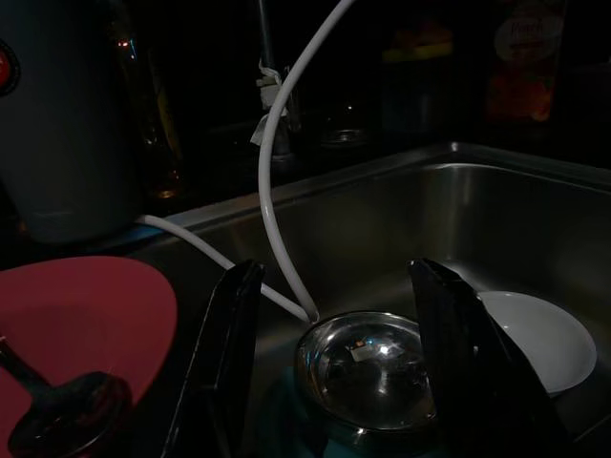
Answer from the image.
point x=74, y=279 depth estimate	10.3 inches
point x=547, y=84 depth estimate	20.2 inches
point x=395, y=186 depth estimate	20.0 inches
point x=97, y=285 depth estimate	9.8 inches
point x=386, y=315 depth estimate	16.9 inches
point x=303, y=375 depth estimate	14.6 inches
